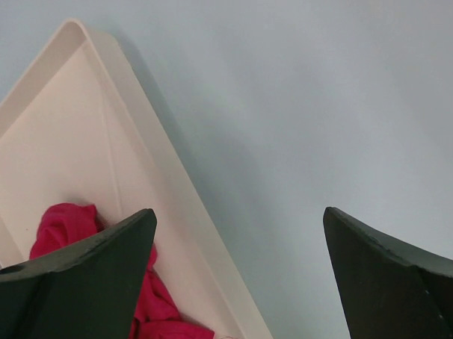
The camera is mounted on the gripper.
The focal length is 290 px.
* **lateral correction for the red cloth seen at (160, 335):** Left.
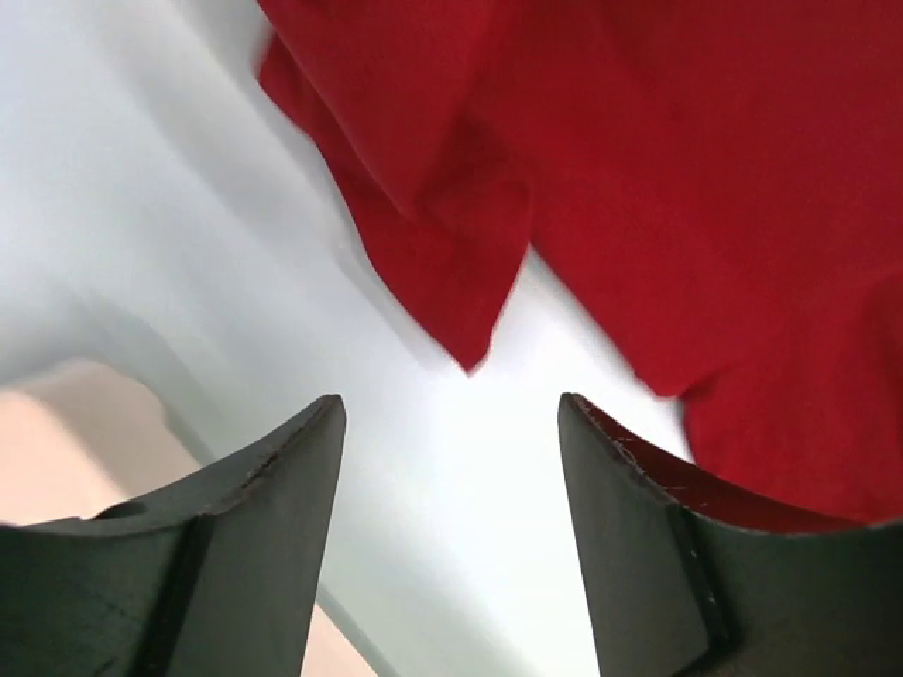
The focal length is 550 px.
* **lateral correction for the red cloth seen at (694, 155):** Right.
